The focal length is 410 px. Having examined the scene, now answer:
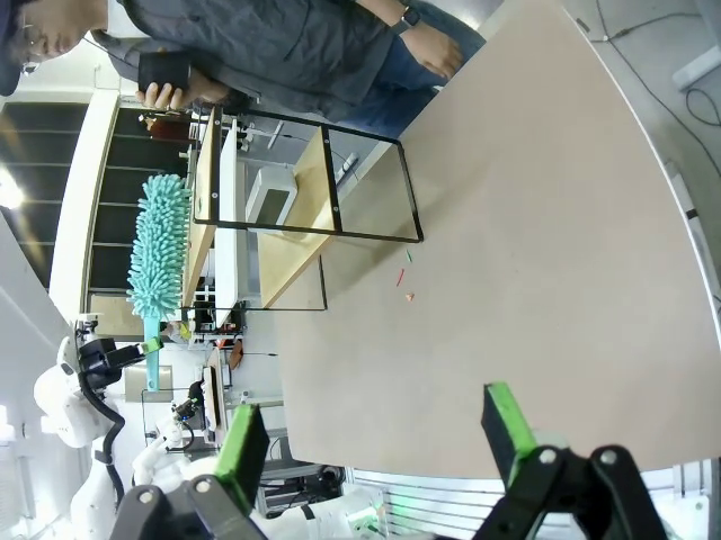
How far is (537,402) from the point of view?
458 mm

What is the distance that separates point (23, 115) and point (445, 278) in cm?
549.5

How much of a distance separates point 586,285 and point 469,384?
0.255m

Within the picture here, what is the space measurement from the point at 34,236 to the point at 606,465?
5.055 metres

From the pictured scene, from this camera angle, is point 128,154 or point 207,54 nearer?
point 207,54

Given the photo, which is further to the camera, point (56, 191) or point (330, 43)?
point (56, 191)

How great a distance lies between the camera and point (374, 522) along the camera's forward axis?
2.773 ft

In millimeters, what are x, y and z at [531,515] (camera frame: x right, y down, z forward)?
(40, 53, 77)

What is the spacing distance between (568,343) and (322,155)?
0.451 meters

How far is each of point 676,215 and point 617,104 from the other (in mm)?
137

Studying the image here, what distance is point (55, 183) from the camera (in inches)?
146.40

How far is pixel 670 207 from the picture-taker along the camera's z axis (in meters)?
0.294

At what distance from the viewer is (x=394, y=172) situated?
0.713 m

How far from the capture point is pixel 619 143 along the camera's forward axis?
1.133 feet

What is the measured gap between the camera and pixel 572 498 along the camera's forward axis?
88 mm

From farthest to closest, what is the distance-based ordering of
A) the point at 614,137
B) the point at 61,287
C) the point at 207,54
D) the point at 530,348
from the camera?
the point at 61,287 > the point at 207,54 > the point at 530,348 > the point at 614,137

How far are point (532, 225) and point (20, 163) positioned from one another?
17.358ft

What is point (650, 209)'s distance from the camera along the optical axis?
0.316 metres

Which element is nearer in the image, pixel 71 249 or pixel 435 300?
pixel 435 300

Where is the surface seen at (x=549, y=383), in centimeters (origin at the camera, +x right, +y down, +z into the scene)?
(23.3, 12.0, 44.4)

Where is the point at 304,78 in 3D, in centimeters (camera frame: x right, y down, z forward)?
(-9.2, -38.3, 70.0)

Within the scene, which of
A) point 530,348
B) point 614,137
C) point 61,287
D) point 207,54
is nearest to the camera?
point 614,137

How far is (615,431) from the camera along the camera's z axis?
13.50 inches
